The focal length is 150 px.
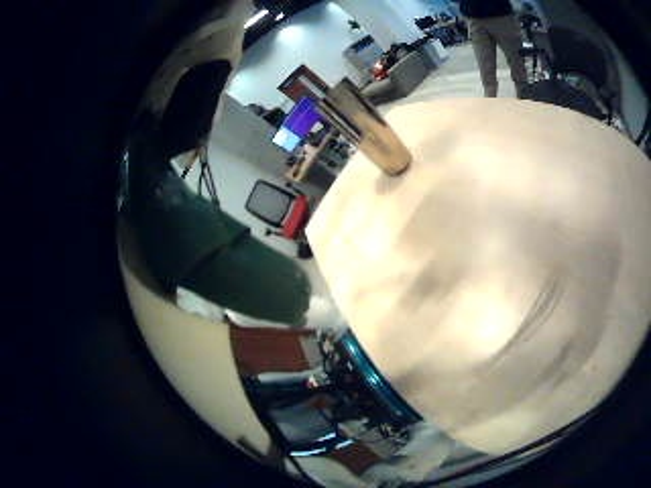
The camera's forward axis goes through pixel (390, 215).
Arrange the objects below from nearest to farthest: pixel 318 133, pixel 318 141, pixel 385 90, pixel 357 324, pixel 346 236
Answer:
pixel 357 324, pixel 346 236, pixel 318 141, pixel 318 133, pixel 385 90

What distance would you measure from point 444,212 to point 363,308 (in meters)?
0.285

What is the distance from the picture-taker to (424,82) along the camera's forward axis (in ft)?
7.342

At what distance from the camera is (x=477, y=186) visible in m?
0.284

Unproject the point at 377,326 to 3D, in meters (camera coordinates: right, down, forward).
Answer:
(-0.029, 0.238, 0.279)

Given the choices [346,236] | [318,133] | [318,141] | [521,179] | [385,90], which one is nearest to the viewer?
[521,179]

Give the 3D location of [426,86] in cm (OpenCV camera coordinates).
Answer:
(61.6, -223.6, 211.4)

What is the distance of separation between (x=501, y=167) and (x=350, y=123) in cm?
33.3

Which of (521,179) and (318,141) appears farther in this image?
(318,141)

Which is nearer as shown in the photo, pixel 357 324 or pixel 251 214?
pixel 357 324

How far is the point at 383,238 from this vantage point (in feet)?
1.224

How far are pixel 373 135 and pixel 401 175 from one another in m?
0.144

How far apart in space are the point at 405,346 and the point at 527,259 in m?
0.262

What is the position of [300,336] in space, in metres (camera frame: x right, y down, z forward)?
(-0.960, 1.288, 1.175)

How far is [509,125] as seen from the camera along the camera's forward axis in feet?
0.929

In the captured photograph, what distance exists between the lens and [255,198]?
1391 mm

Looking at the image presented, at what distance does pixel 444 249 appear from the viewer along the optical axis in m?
0.274

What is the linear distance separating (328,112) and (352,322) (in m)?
0.480

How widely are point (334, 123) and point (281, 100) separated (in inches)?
153.27

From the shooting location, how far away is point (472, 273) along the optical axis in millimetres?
226

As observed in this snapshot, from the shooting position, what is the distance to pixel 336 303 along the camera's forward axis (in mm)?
372

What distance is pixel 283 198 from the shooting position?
1.595 metres

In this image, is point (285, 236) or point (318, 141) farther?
point (285, 236)
